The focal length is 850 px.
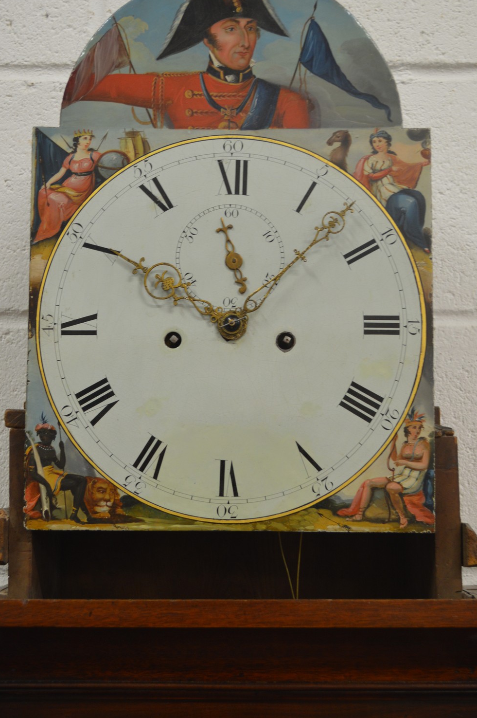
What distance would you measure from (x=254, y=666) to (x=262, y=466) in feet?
0.68

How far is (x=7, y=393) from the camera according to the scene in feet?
4.01

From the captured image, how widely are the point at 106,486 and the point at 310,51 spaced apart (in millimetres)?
562

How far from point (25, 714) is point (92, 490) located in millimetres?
247

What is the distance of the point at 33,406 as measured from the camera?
92 cm

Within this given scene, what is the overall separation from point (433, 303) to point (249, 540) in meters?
0.44

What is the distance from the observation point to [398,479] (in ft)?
2.94

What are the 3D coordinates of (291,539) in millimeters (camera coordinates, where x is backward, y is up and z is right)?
(-1071, -226, 66)

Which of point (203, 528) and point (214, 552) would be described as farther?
point (214, 552)

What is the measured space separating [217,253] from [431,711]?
0.54 metres

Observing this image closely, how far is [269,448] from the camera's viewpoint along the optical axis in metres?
0.91

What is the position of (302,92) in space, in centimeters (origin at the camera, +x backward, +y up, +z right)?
(-100, 31, 8)

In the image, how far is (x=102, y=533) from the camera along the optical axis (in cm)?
107

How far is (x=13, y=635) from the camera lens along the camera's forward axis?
2.90 feet

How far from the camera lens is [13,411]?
0.94 meters

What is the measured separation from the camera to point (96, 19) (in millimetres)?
1273

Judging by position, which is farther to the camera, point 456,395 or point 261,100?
point 456,395

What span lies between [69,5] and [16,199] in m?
0.31

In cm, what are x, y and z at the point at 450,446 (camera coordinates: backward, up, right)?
(-93, -9, 23)

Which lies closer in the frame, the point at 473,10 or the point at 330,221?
the point at 330,221

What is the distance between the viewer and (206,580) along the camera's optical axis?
107 cm
